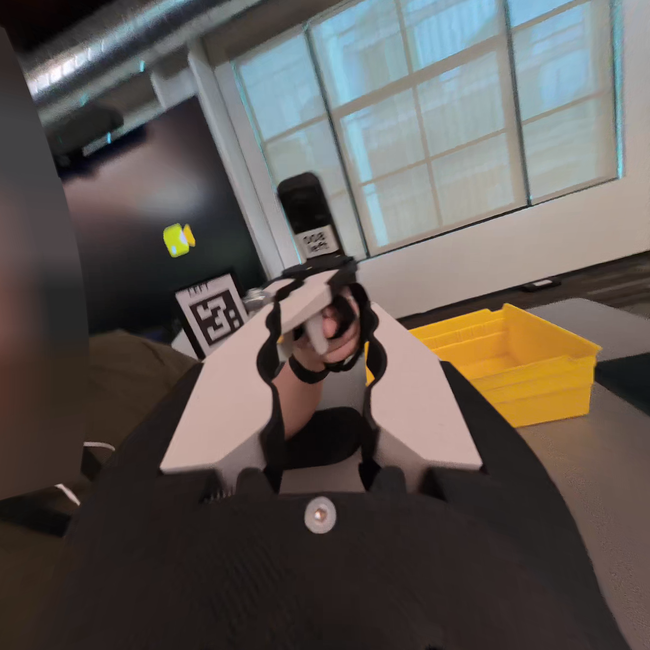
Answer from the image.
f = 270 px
<question>How far off is the surface at 508,292 from the desk at 580,457?</question>
<answer>approximately 300 centimeters</answer>
<question>How far does the camera sit from the desk at 580,457?</question>
<answer>approximately 31 centimeters</answer>
<question>does the surface at 572,611 sit closer to the lens than the surface at 609,133 does
(Y/N)</question>
<answer>Y</answer>
<question>What depth would a depth sensor at the camera report for the surface at 508,292?</question>
<answer>approximately 280 centimeters</answer>
<question>Tell me the distance between the surface at 368,592 and the surface at 572,611.</question>
<answer>approximately 3 centimeters</answer>
